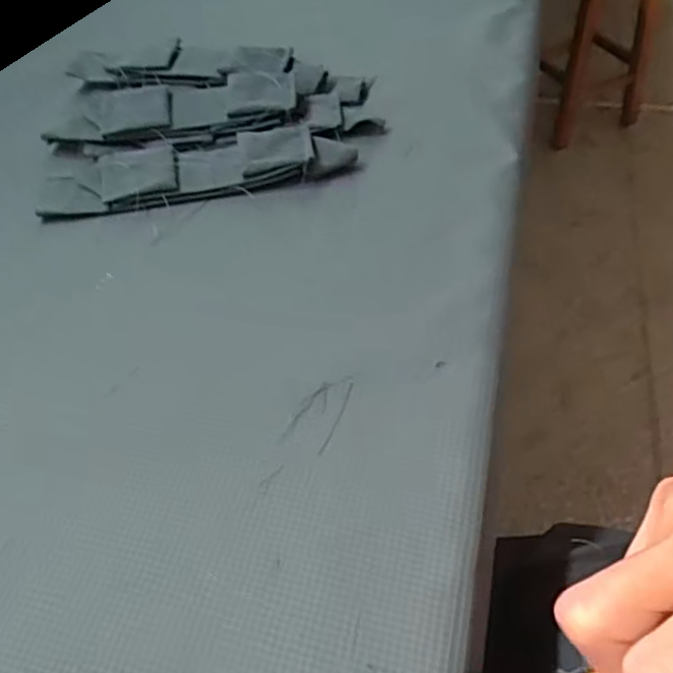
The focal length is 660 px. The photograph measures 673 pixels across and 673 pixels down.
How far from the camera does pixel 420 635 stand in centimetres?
26.2

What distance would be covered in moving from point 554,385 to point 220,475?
3.590ft

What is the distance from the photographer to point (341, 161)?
48.2cm

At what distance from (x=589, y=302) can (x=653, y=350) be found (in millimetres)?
160

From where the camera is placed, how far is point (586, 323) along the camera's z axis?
138.1 centimetres

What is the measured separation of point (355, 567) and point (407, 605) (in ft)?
0.088

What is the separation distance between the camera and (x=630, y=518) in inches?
43.70

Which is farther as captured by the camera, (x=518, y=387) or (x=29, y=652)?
(x=518, y=387)

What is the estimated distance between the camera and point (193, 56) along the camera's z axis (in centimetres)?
58.7

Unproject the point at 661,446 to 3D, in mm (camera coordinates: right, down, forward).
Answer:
(602, 204, 1219)

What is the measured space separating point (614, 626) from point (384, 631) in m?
0.119

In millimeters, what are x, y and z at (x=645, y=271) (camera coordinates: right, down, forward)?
(685, -143, 1461)

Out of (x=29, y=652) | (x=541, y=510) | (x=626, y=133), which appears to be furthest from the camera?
(x=626, y=133)

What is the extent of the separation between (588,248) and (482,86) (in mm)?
815

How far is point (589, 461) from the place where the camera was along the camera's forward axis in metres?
1.216

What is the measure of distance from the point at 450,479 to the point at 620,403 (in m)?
1.111

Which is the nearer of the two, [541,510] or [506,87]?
[506,87]

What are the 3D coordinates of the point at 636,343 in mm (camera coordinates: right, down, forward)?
(625, 14, 1369)

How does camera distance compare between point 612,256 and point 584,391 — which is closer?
point 584,391

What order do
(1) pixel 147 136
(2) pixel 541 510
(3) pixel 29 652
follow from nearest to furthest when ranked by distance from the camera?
(3) pixel 29 652 < (1) pixel 147 136 < (2) pixel 541 510

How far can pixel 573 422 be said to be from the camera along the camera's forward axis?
50.04 inches

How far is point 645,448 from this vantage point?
121.8 cm

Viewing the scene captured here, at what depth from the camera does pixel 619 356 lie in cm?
134.7
